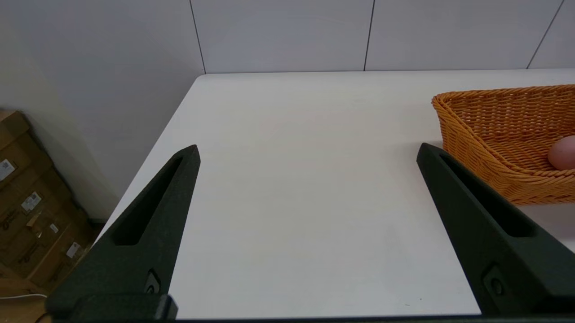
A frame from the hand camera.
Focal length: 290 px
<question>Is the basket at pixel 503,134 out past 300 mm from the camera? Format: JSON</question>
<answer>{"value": true}</answer>
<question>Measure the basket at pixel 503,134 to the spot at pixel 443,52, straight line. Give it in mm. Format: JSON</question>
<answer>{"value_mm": 320}</answer>
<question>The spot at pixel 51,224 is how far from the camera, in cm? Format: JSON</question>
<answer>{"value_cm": 104.8}</answer>
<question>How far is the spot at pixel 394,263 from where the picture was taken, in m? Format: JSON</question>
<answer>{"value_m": 0.320}</answer>
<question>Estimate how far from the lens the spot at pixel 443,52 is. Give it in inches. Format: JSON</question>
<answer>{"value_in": 27.3}</answer>
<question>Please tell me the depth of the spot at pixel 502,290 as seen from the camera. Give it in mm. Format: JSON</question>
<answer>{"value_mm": 75}</answer>
